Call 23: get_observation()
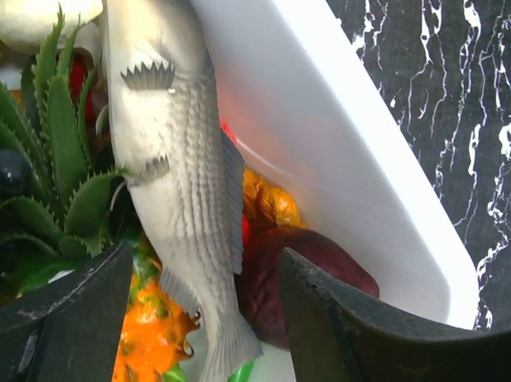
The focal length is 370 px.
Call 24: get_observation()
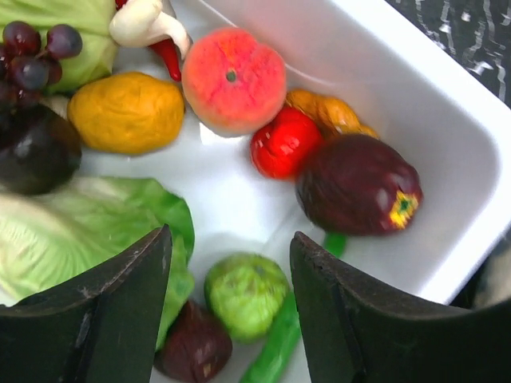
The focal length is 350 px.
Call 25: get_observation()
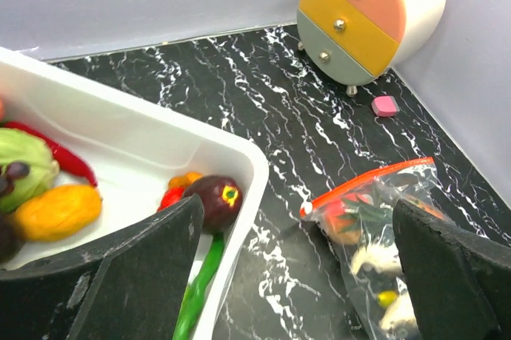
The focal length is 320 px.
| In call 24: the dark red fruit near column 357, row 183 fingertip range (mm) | 100 |
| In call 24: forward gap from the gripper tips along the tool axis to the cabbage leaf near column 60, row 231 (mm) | 50 |
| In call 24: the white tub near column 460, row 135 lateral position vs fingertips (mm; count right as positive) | 127 |
